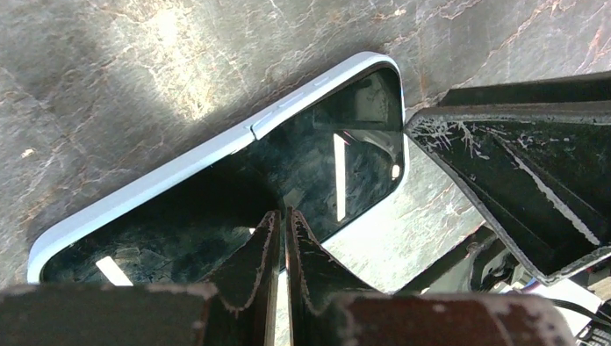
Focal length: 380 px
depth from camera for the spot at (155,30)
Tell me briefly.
Estimated at 10.8 centimeters.

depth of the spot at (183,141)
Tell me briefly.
Depth: 12.8 centimeters.

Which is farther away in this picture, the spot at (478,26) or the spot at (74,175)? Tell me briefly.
My answer is the spot at (478,26).

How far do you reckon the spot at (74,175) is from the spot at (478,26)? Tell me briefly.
Roughly 19.0 centimeters.

